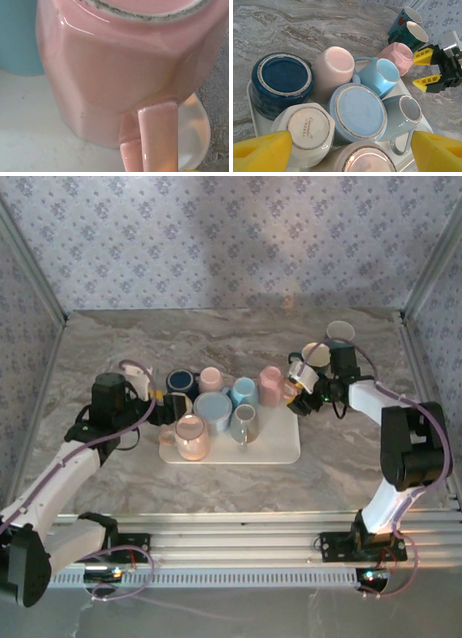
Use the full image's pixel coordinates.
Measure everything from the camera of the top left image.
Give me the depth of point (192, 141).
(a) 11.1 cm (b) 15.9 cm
(b)
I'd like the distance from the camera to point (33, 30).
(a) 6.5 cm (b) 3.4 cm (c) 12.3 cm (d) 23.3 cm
(c)
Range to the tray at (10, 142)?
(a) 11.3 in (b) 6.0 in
(b)
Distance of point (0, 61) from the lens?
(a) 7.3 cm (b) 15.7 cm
(b)
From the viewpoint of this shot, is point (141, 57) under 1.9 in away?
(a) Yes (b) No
(b)
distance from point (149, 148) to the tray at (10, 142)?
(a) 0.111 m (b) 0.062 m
(a)
